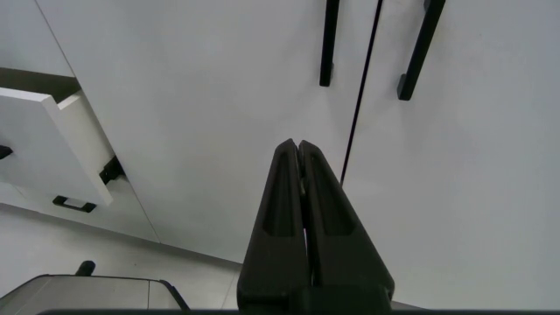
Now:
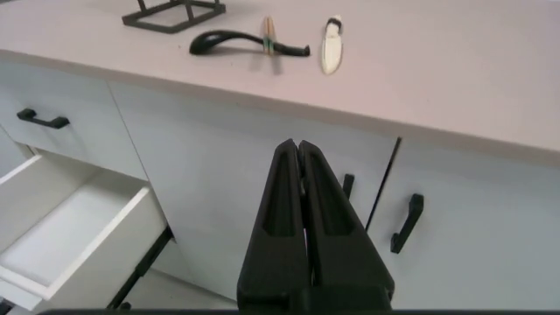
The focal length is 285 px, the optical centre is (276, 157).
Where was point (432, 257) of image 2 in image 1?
[455, 110]
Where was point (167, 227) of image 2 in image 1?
[115, 159]
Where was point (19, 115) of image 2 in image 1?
out of view
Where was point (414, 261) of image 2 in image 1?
[429, 124]
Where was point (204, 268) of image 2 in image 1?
[168, 214]
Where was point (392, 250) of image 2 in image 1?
[400, 98]
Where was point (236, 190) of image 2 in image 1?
[184, 54]
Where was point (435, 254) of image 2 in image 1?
[459, 102]
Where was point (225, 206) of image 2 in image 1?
[175, 93]
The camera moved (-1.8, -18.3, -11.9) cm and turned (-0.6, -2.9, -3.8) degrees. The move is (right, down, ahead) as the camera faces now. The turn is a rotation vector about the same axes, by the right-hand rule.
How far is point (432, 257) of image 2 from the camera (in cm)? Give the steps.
In image 1: (455, 110)
Lens distortion: small
With the camera's turn undone = (455, 110) rotated by (0.6, 2.9, 3.8) degrees = (479, 118)
Shift in y = 118 - 257 = -139 px
Pixels from centre = 118 - 157 = -39 px
Depth = (focal length · move down - pixels from centre · move ahead) / shift = (285 · (-18.3) - (-39) · (-11.9)) / (-139) = (-5215.5 - 464.1) / (-139) = -5679.6 / (-139) = 40.9 cm
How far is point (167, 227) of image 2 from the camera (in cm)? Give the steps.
In image 1: (115, 159)
Lens distortion: small
With the camera's turn undone = (115, 159) rotated by (0.6, 2.9, 3.8) degrees = (134, 146)
Shift in y = 146 - 227 = -81 px
Pixels from centre = 146 - 157 = -11 px
Depth = (focal length · move down - pixels from centre · move ahead) / shift = (285 · (-18.3) - (-11) · (-11.9)) / (-81) = (-5215.5 - 130.9) / (-81) = -5346.4 / (-81) = 66.0 cm
